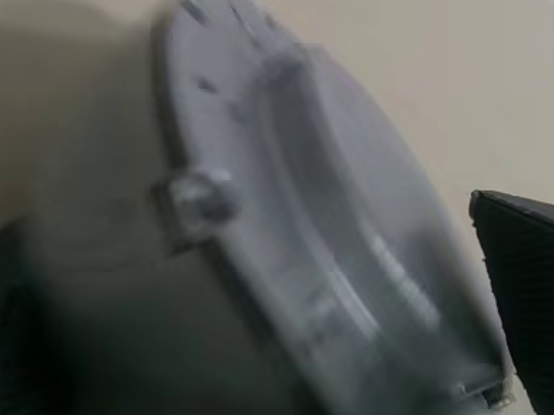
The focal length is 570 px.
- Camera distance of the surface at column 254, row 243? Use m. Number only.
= 0.067
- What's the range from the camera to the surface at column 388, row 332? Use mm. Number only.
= 75
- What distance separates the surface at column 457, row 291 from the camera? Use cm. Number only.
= 9.1
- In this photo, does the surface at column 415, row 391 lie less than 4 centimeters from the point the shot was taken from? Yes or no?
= no
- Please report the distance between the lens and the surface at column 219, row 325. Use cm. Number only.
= 6.5
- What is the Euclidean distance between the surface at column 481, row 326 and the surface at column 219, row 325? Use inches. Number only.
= 1.9
